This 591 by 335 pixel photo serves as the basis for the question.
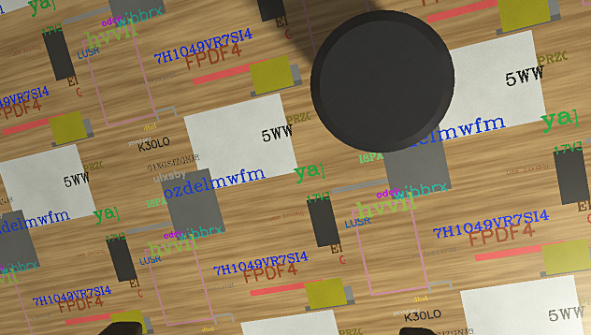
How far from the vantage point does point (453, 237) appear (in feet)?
1.100

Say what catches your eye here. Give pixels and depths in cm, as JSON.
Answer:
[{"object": "can", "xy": [382, 81], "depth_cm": 19.1}]

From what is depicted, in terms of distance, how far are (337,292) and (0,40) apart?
0.293 m

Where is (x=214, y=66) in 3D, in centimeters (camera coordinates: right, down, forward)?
(-5.3, -6.6, 33.5)

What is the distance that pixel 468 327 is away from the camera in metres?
0.346

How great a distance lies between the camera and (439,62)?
0.613 ft

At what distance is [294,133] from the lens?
1.103ft

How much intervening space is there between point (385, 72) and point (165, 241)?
233 millimetres

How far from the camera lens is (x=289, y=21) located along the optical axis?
0.322 m

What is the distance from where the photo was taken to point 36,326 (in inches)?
15.62

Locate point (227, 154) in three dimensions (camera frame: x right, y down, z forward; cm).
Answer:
(-4.6, -0.8, 34.6)

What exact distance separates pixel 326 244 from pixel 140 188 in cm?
13.6

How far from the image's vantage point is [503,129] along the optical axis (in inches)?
12.50

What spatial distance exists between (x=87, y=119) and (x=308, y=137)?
0.511 ft

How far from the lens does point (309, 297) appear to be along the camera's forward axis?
1.175 feet
